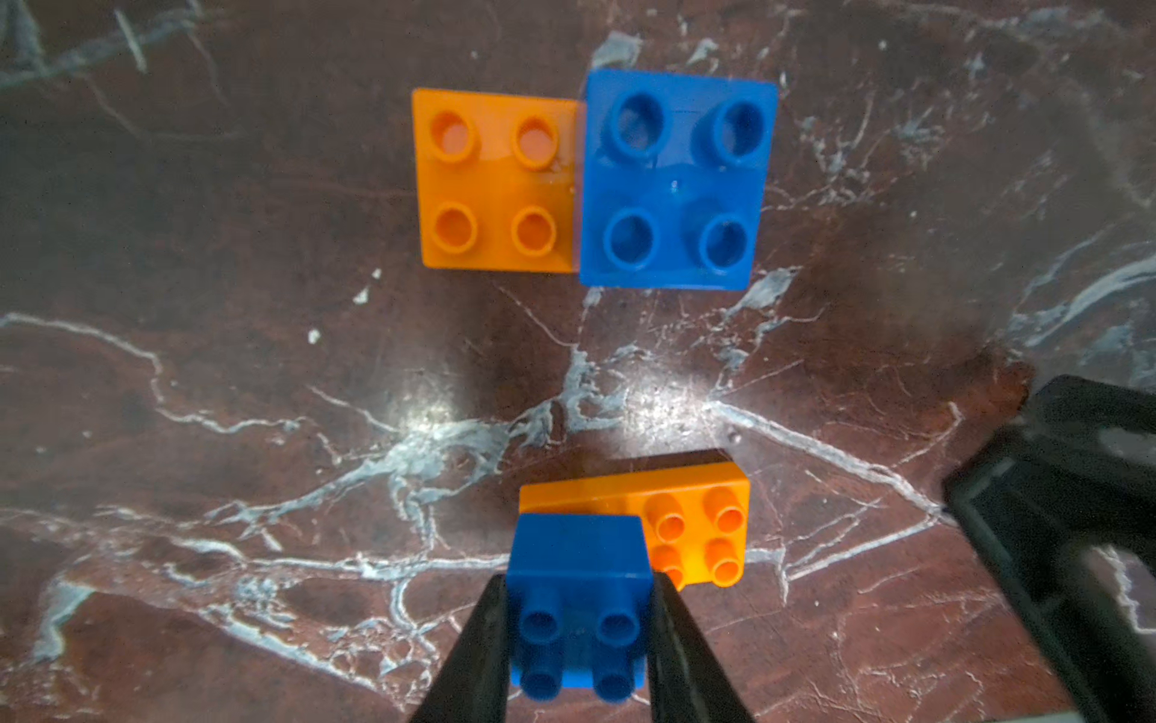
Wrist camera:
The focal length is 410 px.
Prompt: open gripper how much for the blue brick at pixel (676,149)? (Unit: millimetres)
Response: 33mm.

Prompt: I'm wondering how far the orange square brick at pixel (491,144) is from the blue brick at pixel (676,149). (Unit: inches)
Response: 1.5in.

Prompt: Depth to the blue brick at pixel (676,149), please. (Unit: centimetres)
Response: 6.7cm.

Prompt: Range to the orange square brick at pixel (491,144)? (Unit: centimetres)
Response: 8.1cm.

